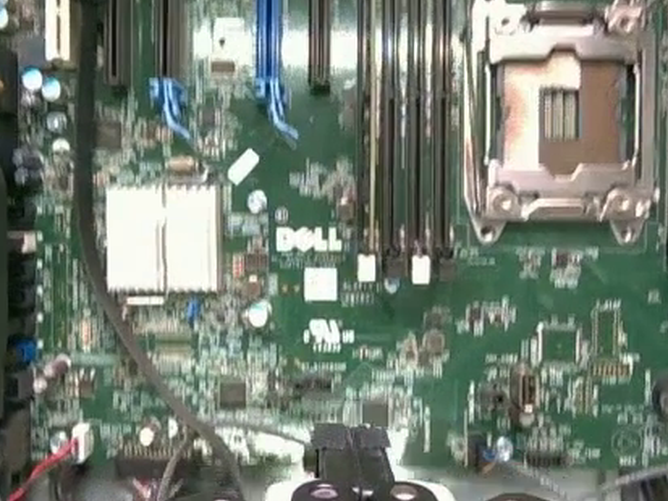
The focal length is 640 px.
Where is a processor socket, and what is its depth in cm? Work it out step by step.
Position in the image: (560, 123)
Opposite edges: (560, 219), (563, 3)
Size in pixels = sqrt((563 - 560)^2 + (219 - 3)^2) = 216 px
Real size ≈ 8.5 cm
Distance from the camera = focal length * real size / size in pixels = 640 * 8.5 / 216 = 25.2 cm
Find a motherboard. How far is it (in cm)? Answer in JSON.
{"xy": [416, 160], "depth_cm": 25.5}
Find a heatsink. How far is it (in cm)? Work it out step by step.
Position in the image: (164, 236)
Opposite edges: (107, 239), (220, 237)
Size in pixels = sqrt((220 - 107)^2 + (239 - 237)^2) = 113 px
Real size ≈ 4.5 cm
Distance from the camera = focal length * real size / size in pixels = 640 * 4.5 / 113 = 25.5 cm
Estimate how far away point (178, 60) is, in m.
0.258
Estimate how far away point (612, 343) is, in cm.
25.8
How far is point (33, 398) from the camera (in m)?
0.264
